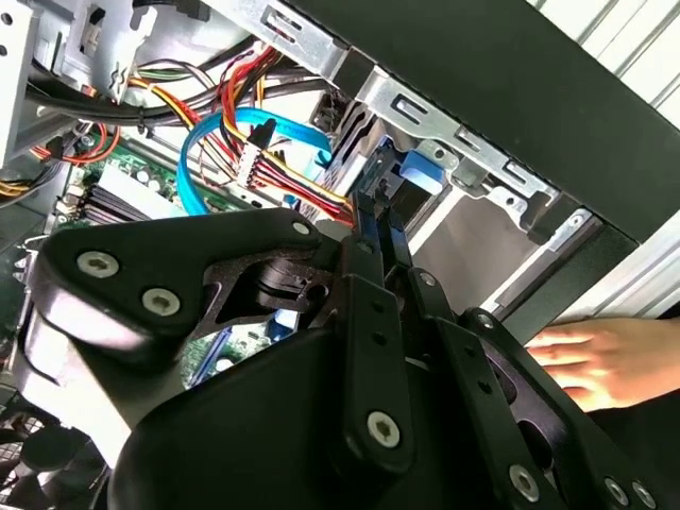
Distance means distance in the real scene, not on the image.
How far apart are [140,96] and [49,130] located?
5.5cm

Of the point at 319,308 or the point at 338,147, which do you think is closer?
the point at 319,308

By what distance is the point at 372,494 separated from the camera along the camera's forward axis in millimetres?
62

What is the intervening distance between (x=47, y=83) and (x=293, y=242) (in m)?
0.173

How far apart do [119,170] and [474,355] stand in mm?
297

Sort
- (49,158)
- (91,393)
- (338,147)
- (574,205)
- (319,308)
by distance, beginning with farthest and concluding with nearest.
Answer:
(49,158) → (338,147) → (574,205) → (319,308) → (91,393)

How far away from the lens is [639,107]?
0.433 ft

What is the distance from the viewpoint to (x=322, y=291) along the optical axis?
11.8cm

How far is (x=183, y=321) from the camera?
70mm

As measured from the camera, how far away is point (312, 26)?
123 mm

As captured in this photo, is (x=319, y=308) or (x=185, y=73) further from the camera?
(x=185, y=73)

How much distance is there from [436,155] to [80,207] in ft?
0.899

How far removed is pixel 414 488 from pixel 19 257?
358mm

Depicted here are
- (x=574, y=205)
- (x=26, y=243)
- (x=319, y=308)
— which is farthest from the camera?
(x=26, y=243)

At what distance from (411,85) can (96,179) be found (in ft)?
0.877

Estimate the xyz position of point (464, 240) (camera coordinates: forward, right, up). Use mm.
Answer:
(262, 79, 8)

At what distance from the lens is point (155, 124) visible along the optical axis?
25.3 centimetres

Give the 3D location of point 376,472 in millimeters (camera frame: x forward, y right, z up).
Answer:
(60, 5, -31)

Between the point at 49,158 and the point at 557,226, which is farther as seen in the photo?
the point at 49,158

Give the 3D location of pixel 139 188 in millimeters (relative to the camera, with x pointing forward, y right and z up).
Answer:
(310, -147, 48)

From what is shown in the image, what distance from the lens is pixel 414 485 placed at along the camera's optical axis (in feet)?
0.217

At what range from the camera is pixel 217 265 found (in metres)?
0.088

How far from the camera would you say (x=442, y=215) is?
6.83 inches
